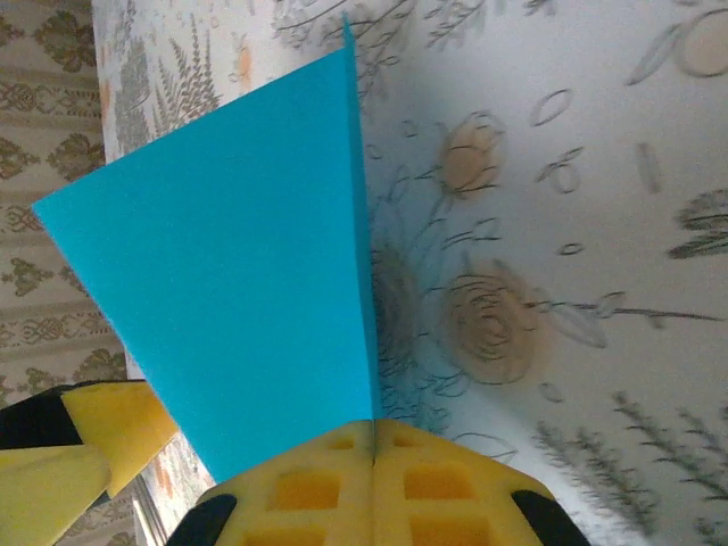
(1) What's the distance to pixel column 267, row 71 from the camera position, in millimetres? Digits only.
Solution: 174
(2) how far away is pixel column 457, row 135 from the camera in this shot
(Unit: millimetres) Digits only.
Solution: 103
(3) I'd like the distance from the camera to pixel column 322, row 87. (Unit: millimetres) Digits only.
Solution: 101
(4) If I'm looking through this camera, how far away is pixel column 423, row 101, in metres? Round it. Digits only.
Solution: 0.11
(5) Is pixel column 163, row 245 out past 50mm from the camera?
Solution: Yes
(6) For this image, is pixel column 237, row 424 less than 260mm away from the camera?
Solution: Yes
